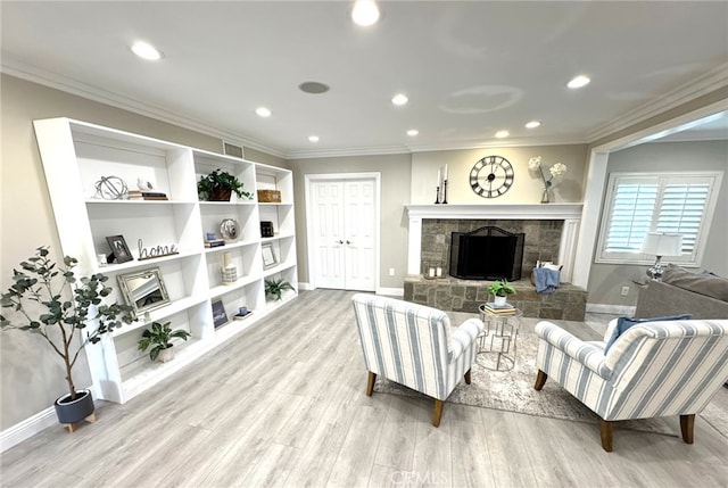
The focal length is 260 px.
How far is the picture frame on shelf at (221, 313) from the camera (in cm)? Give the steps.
Edges: (217, 299), (221, 326)
True size ~ 34.1 cm
Size in pixels = sqrt((221 - 217)**2 + (326 - 299)**2) = 27 px
Depth = focal length * true size / size in pixels = 260 * 34.1 / 27 = 328.4 cm
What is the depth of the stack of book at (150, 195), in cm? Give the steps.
Edges: (127, 194), (167, 196)
True size ~ 35.4 cm
Size in pixels = sqrt((167 - 127)**2 + (196 - 194)**2) = 40 px
Depth = focal length * true size / size in pixels = 260 * 35.4 / 40 = 230.1 cm
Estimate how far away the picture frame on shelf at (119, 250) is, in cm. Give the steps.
Edges: (116, 234), (121, 263)
True size ~ 24.3 cm
Size in pixels = sqrt((121 - 116)**2 + (263 - 234)**2) = 29 px
Depth = focal length * true size / size in pixels = 260 * 24.3 / 29 = 217.9 cm
